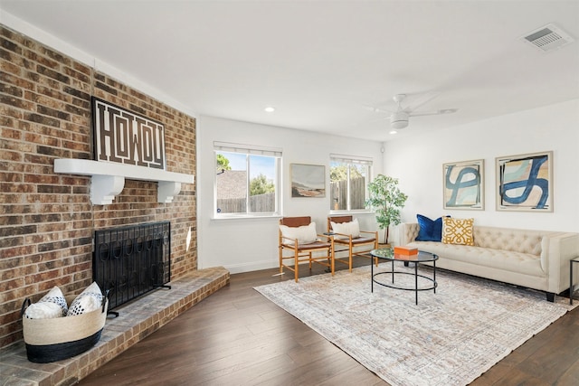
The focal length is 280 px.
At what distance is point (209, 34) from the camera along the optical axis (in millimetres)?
2115

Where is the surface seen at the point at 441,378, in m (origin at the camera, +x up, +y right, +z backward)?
(-1.21, 1.00, -1.82)

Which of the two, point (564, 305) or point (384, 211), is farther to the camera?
point (384, 211)

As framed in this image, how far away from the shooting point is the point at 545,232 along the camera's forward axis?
3654 mm

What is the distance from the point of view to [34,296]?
6.59 feet

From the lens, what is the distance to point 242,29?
205 centimetres

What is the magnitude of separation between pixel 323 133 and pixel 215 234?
108 inches

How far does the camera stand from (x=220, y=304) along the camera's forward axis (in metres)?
3.16

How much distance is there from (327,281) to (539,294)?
8.34ft

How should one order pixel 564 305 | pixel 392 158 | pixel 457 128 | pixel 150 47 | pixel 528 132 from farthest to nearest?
pixel 392 158 → pixel 457 128 → pixel 528 132 → pixel 564 305 → pixel 150 47

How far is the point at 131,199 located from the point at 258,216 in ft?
6.90

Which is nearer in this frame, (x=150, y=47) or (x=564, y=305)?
(x=150, y=47)

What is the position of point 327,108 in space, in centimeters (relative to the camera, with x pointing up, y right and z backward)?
(118, 54, -389)

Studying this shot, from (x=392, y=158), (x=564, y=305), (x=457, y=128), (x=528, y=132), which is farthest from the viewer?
(x=392, y=158)

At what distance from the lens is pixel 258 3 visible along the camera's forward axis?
1.77 meters

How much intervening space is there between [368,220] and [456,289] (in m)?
2.56

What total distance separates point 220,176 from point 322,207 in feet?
6.64

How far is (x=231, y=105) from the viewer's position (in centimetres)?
374

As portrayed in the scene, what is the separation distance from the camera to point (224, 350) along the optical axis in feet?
7.23

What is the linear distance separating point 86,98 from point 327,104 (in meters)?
2.63

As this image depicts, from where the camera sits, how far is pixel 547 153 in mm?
3734

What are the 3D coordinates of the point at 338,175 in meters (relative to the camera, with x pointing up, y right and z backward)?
(0.35, 1.01, -5.71)

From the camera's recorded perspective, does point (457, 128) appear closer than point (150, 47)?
No
